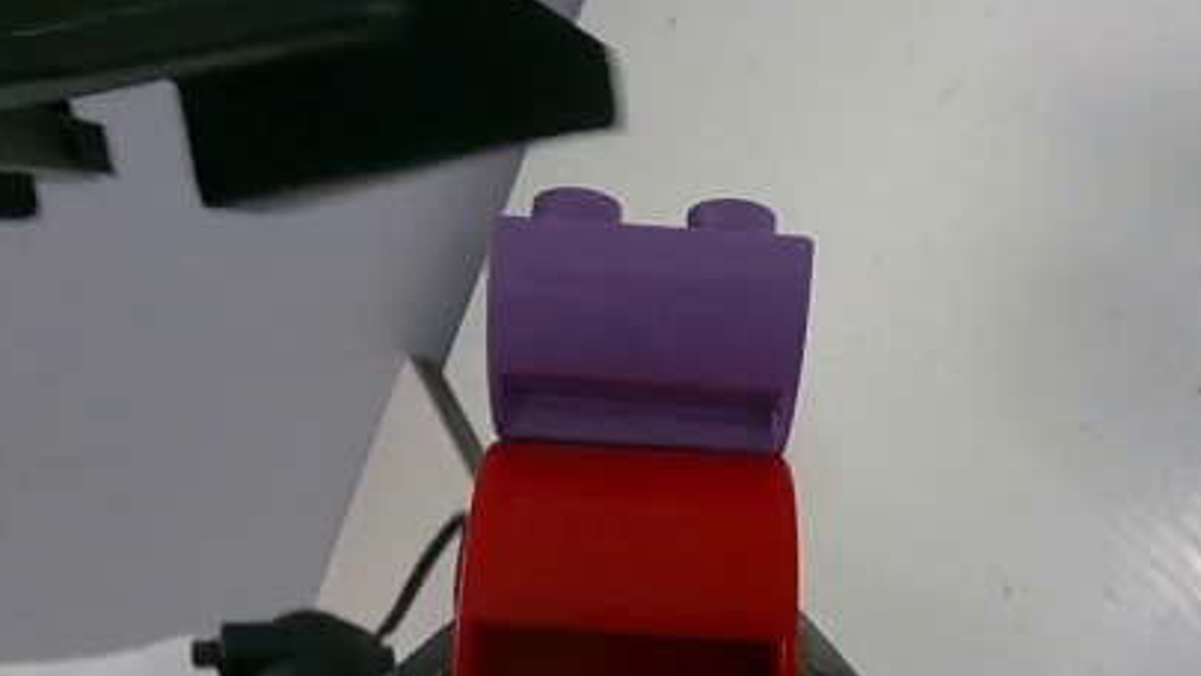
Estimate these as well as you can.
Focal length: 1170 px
(1) How wide is the purple brick where the fingers would close on it in metres?
Solution: approximately 0.030 m
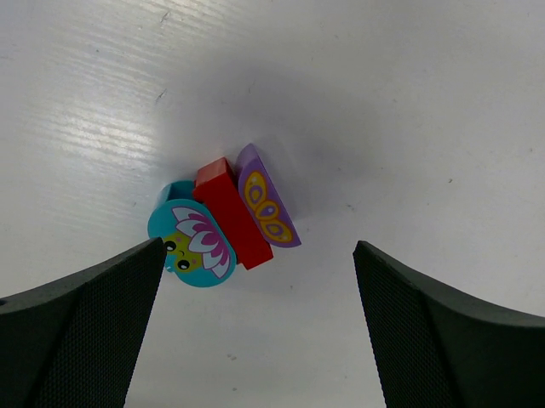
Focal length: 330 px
(2) How wide is the purple lego where the fingers would close on it in metres?
Solution: approximately 0.019 m
